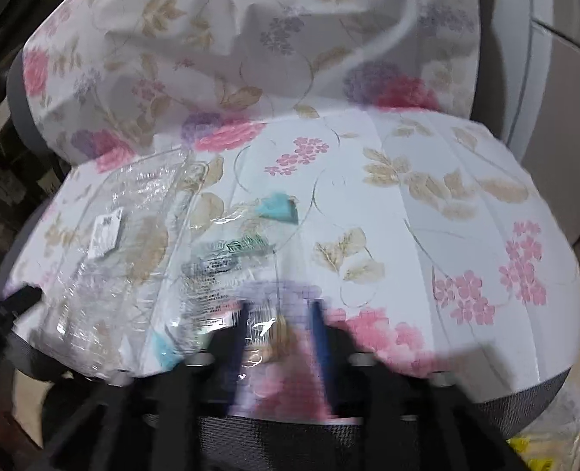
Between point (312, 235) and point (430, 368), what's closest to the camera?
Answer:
Point (430, 368).
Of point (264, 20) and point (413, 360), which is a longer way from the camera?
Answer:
Point (264, 20).
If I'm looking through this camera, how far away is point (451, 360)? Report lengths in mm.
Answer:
118 mm.
